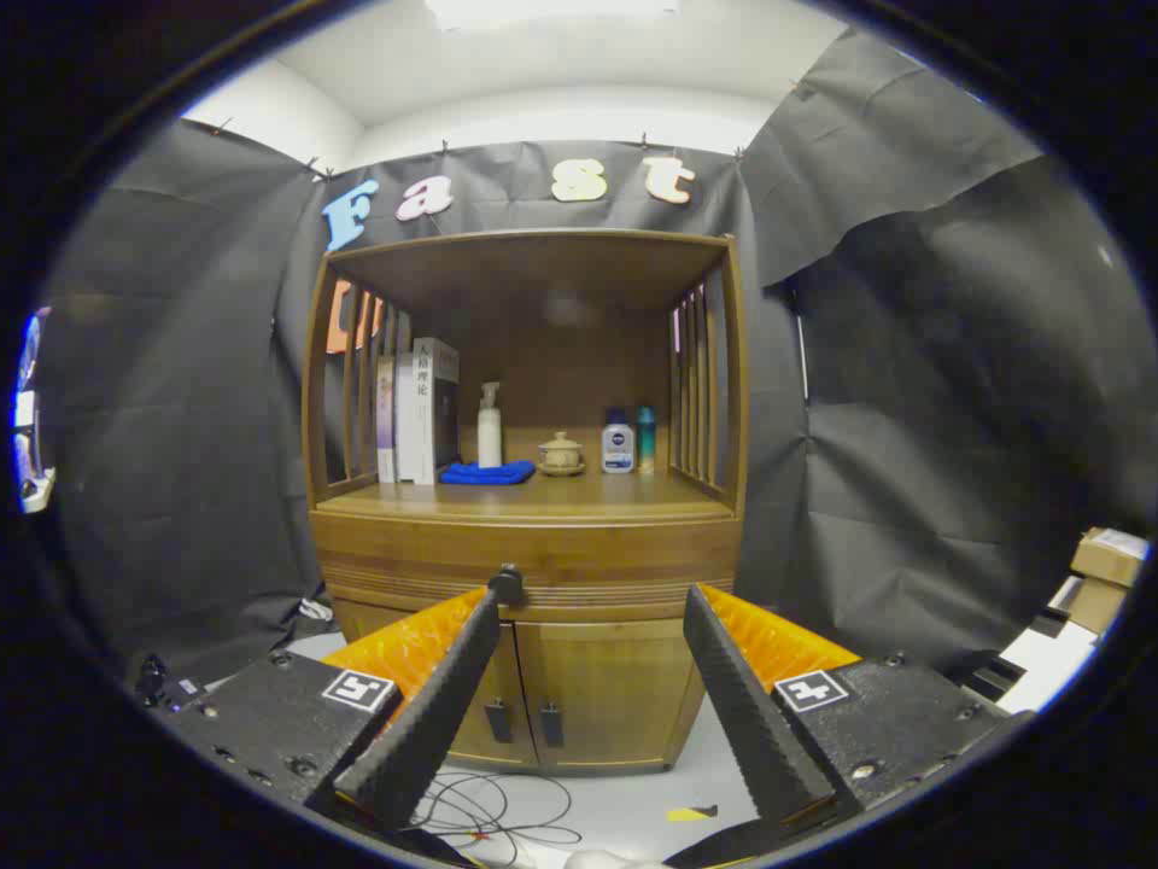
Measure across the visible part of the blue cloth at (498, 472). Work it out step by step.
Physical span ≈ 15.6 cm
Edges: (440, 476), (533, 471)
Span in the image = √((533 - 440)² + (476 - 471)²) = 93 px
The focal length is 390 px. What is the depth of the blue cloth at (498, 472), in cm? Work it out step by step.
Distance from the camera = focal length · physical span / span in the image = 390 · 15.6 / 93 = 65.4 cm
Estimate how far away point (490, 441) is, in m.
0.704
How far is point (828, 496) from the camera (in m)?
0.847
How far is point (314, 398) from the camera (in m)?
0.390
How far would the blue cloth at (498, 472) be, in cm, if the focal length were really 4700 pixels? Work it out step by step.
Distance from the camera = focal length · physical span / span in the image = 4700 · 15.6 / 93 = 788.4 cm
